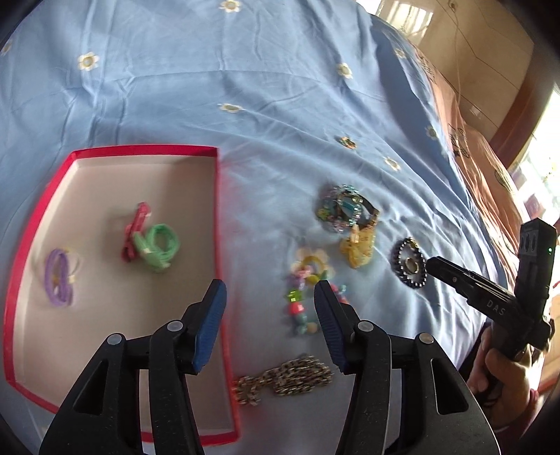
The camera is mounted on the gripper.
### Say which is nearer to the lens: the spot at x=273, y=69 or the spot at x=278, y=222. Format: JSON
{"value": "spot at x=278, y=222"}

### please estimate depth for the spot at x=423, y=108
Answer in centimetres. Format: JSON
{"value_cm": 45.1}

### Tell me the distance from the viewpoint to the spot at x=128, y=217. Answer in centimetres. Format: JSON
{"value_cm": 18.6}

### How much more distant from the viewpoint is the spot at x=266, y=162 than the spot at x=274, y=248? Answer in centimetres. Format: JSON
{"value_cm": 6.4}

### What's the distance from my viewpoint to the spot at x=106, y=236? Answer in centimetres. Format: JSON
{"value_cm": 16.7}

